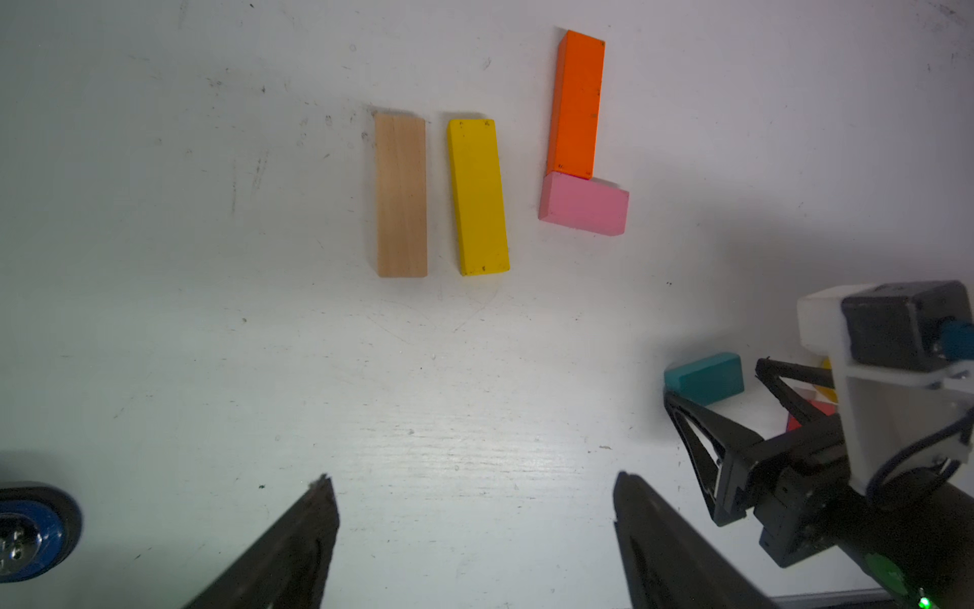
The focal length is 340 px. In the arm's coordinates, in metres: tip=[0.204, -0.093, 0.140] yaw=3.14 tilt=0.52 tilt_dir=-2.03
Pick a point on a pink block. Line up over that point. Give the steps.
Pink block: at (584, 204)
Spot straight below the gripper: (434, 382)
Gap right in the picture ≈ 0.097 m
Gap up in the picture ≈ 0.108 m
Picture right, in the arm's axes = (cos(yaw), sin(yaw)) = (cos(3.14), sin(3.14)) = (-1.000, 0.002)
Picture up, in the arm's axes = (-sin(yaw), cos(yaw)) = (-0.002, -1.000)
Move = gap right × picture right + gap up × picture up = 0.097 × (-1.000, 0.002) + 0.108 × (-0.002, -1.000) = (-0.097, -0.108) m
Target = tip + move = (0.204, -0.093) + (-0.097, -0.108) = (0.107, -0.201) m
Distance to move = √((-0.097)² + (-0.108)²) = 0.145 m
Already lined up (within 0.02 m)? 0.145 ≥ 0.02, so no
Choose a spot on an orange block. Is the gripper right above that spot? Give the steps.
Orange block: at (576, 102)
Spot straight below the gripper: (434, 382)
Gap right in the picture ≈ 0.092 m
Gap up in the picture ≈ 0.171 m
Picture right, in the arm's axes = (cos(yaw), sin(yaw)) = (cos(3.14), sin(3.14)) = (-1.000, 0.002)
Picture up, in the arm's axes = (-sin(yaw), cos(yaw)) = (-0.002, -1.000)
Move = gap right × picture right + gap up × picture up = 0.092 × (-1.000, 0.002) + 0.171 × (-0.002, -1.000) = (-0.092, -0.171) m
Target = tip + move = (0.204, -0.093) + (-0.092, -0.171) = (0.112, -0.264) m
Distance to move = √((-0.092)² + (-0.171)²) = 0.194 m
Lined up (within 0.02 m)? 0.194 ≥ 0.02, so no
